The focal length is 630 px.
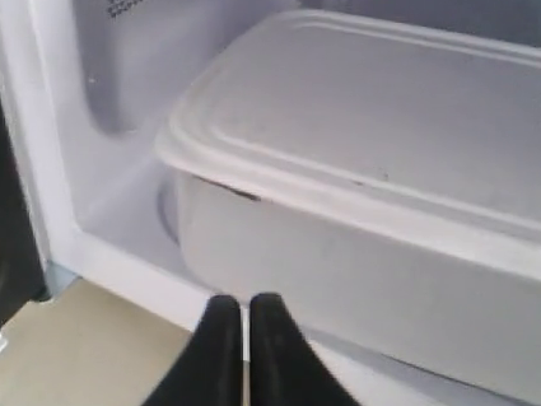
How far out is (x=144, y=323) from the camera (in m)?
0.30

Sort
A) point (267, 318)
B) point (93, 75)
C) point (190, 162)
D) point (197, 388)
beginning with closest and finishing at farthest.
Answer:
point (197, 388) → point (267, 318) → point (190, 162) → point (93, 75)

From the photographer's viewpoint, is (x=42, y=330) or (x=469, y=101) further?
(x=42, y=330)

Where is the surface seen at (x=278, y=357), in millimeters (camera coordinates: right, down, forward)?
(1, 22, 92)

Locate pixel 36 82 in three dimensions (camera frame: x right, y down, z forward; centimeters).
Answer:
(-8.2, -4.3, 21.7)

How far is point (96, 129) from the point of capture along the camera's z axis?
0.879 feet

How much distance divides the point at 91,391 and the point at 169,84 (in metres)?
0.16

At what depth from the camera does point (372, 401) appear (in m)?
0.24

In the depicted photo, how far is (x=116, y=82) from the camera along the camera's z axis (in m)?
0.30

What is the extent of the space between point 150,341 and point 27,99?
0.427ft

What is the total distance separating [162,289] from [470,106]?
0.14 metres

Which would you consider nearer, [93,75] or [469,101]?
[469,101]

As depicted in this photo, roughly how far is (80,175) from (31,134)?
0.03 m

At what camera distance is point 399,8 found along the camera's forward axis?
0.43 m

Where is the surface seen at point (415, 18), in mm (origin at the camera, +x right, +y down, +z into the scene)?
(100, -128, 433)

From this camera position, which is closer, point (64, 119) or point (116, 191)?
point (64, 119)

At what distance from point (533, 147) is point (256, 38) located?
0.388ft

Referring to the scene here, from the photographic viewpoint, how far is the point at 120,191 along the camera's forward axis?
289 mm

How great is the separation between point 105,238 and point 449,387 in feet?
0.49

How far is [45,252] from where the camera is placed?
0.890ft

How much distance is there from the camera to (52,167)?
0.24m

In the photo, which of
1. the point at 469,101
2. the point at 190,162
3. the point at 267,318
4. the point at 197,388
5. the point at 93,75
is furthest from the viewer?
the point at 93,75

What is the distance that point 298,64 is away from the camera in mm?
248
